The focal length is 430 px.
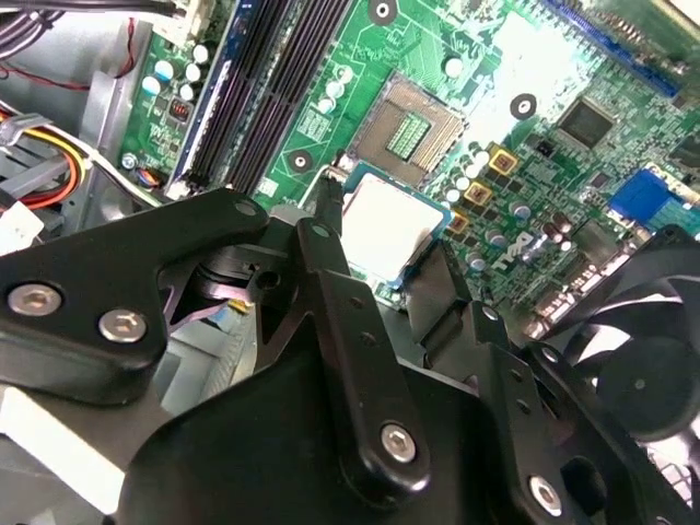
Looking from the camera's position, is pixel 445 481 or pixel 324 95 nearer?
pixel 445 481

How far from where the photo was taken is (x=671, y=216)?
7.33 inches

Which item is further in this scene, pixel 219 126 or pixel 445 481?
pixel 219 126

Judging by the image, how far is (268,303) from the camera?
0.365 ft

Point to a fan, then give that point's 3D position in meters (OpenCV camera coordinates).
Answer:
(645, 383), at (0.101, 0.042, 0.146)

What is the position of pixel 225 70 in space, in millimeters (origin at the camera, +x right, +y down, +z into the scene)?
(-50, -77, 174)

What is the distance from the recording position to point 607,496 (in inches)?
3.42

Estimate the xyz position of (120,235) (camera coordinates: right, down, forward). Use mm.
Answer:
(-42, -5, 80)

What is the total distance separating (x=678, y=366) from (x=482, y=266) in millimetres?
108

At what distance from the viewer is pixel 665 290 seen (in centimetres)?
17.0

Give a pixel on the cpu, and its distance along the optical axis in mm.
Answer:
(385, 217), 148 mm

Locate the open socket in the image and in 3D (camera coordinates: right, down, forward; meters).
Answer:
(407, 131), at (0.027, -0.059, 0.200)

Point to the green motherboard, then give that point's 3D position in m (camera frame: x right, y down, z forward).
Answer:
(514,66), at (0.071, -0.084, 0.185)

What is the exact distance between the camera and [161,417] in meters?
0.07

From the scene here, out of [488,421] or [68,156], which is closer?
[488,421]

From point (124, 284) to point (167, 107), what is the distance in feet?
0.49

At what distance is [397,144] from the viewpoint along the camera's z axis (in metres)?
0.20

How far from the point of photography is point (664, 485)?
8.9 centimetres

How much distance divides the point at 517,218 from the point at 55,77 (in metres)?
0.24

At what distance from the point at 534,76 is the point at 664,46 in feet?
0.18

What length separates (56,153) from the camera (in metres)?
0.21
